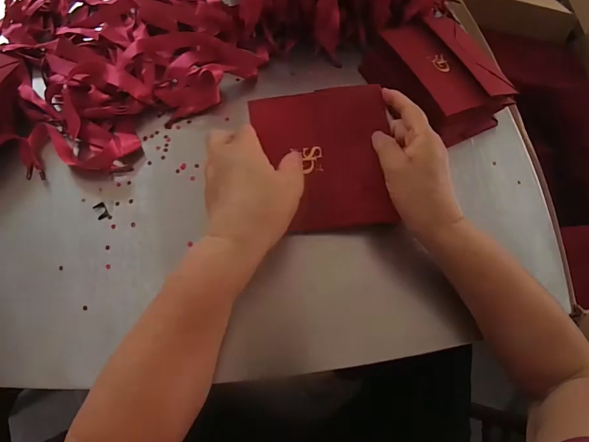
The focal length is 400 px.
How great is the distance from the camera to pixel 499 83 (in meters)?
0.420

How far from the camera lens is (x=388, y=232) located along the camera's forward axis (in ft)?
1.398

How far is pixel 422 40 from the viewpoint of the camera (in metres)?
0.450

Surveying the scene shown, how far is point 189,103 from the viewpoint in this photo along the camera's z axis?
0.428 metres

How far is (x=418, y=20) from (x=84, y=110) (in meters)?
0.431

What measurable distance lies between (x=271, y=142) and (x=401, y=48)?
203 mm

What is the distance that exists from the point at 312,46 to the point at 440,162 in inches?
9.37

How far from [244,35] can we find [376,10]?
171 mm

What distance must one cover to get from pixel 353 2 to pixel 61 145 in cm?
38.6

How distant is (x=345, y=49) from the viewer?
48.5 cm

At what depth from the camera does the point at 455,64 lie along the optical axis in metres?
0.436

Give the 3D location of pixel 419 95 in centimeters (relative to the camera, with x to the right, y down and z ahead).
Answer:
(14.7, -14.1, 42.7)

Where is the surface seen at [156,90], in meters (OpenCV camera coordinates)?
(-0.152, -0.152, 0.423)

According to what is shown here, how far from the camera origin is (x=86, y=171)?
0.396 metres

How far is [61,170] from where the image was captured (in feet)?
1.303

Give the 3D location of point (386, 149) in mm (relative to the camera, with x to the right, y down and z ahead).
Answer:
(88, -66, 367)

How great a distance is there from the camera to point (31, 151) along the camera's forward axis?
1.271 ft
